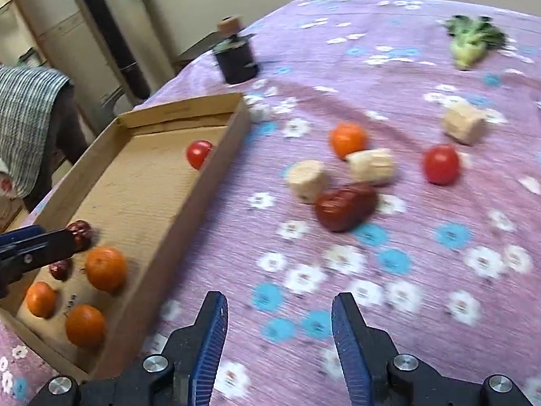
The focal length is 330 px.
Suppose the date at (x=345, y=207) and the dark jar at (x=235, y=58) swapped positions. From the camera's view, which side of the dark jar at (x=235, y=58) would the date at (x=345, y=207) sit on, left or right? -> left
In this frame rotated by 180 degrees, is the date at (x=345, y=207) to the left or right of the tomato at (x=441, y=164)? -> right
Suppose the tomato at (x=441, y=164) is rotated so it points at the dark jar at (x=235, y=58). Does it then point left or right in the camera's view? -> left
If objects in the photo were listed from top to bottom, which of the date at (x=345, y=207) or the dark jar at (x=235, y=58) would come earlier? -> the dark jar
